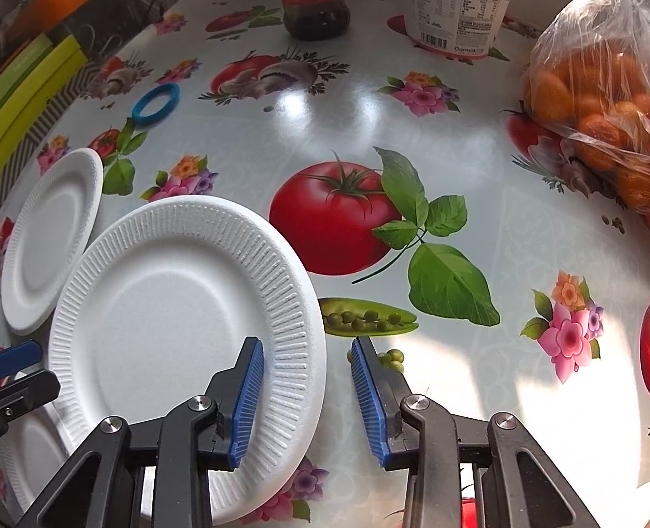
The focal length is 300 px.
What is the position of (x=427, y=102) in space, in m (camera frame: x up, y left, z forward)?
(0.111, -0.072, 0.178)

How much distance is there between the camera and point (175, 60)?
0.260 metres

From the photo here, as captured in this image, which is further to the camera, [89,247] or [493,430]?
[89,247]

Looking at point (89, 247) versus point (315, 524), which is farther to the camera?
point (89, 247)

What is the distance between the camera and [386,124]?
17.4cm

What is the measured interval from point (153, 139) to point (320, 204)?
16.1cm

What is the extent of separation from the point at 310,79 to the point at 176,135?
0.113m

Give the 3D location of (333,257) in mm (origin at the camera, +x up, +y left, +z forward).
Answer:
(3, -4, 145)

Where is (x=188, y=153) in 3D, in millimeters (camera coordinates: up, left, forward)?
(79, 96, 188)

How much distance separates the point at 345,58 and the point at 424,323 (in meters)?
0.215

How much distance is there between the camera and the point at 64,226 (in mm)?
180

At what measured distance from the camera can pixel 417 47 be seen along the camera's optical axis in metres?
0.209

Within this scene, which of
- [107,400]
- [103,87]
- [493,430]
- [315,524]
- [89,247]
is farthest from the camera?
[103,87]

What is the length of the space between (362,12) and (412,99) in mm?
179

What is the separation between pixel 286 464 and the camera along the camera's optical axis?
0.307 feet

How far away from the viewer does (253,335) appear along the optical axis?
128 millimetres

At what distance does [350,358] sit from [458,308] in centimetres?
5.5

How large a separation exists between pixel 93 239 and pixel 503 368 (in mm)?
269

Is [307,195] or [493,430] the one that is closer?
[493,430]

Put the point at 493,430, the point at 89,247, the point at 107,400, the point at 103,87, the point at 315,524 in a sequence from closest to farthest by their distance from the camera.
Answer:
1. the point at 493,430
2. the point at 315,524
3. the point at 107,400
4. the point at 89,247
5. the point at 103,87

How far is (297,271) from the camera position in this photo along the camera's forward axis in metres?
0.125

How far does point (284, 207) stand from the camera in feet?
0.522

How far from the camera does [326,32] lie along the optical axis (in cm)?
22.0
